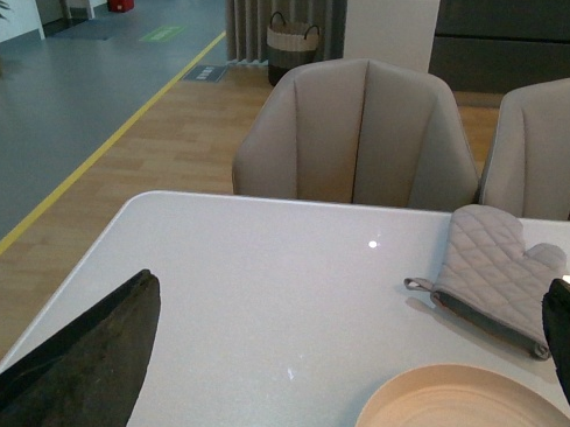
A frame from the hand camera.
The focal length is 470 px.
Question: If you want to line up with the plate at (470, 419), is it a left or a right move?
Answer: Right.

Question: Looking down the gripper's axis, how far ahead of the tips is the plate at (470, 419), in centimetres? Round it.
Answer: 20 centimeters.

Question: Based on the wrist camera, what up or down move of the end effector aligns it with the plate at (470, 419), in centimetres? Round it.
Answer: 34 centimeters down.

